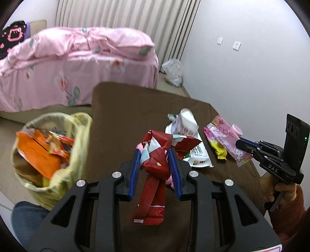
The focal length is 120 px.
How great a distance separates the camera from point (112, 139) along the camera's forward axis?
0.749 ft

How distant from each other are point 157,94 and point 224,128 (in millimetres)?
291

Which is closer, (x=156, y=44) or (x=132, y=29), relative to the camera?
(x=132, y=29)

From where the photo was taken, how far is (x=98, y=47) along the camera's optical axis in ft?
1.41

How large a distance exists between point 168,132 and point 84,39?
2.009 ft

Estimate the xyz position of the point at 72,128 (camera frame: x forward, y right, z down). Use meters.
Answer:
(0.243, -0.197, 0.011)

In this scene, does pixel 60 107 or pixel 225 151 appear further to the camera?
pixel 60 107

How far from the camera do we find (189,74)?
1701 mm

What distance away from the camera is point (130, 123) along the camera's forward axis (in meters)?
0.28

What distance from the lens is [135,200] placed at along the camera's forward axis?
0.15 meters

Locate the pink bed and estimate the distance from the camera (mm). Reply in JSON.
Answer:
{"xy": [77, 57], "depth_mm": 397}

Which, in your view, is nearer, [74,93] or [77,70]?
[77,70]

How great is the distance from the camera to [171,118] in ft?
1.06

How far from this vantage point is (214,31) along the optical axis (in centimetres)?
101.4

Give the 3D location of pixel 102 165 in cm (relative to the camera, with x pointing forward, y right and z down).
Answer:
(18.0, -8.6, 7.1)

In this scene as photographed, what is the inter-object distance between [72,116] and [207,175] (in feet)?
1.20

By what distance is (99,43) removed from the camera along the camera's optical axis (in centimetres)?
41.2

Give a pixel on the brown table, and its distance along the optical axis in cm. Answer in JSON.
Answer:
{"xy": [124, 115], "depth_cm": 29.1}

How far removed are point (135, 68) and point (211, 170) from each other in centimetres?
47.3
